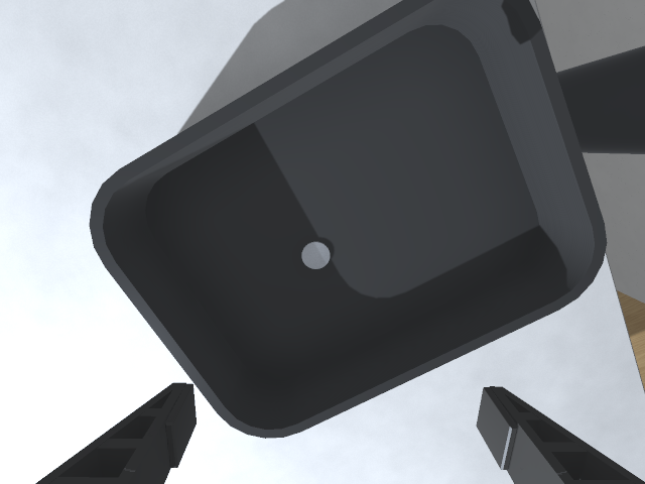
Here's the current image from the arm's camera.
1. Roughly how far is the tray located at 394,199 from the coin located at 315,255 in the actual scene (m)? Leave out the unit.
0.062
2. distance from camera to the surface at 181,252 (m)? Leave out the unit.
0.223
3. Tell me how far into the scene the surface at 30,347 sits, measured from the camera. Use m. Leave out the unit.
0.241
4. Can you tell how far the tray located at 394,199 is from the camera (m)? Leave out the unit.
0.219
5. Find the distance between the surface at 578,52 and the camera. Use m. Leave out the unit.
0.627
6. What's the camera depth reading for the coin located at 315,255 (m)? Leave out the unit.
0.225
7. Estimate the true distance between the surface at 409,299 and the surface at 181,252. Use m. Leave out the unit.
0.155
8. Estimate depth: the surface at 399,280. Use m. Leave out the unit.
0.234
